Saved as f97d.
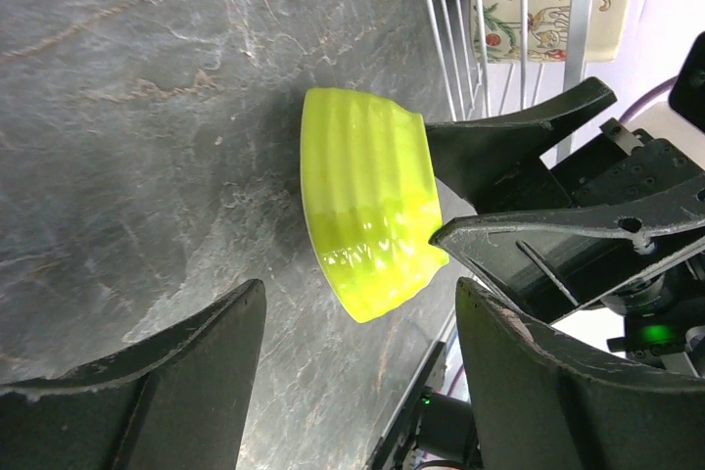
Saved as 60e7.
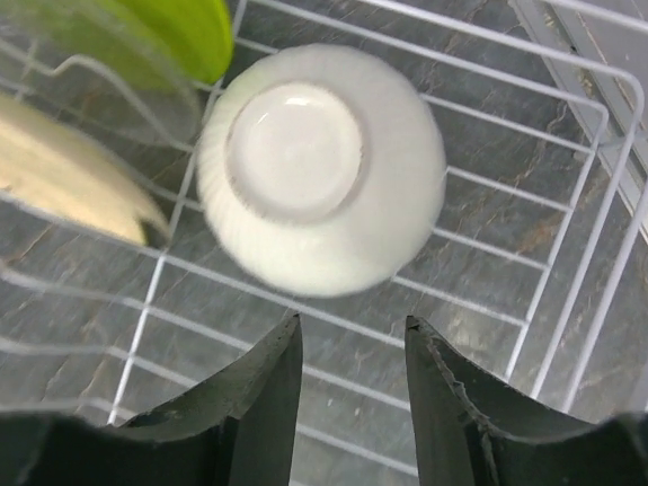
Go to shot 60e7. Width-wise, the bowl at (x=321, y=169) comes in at 4.2 in.
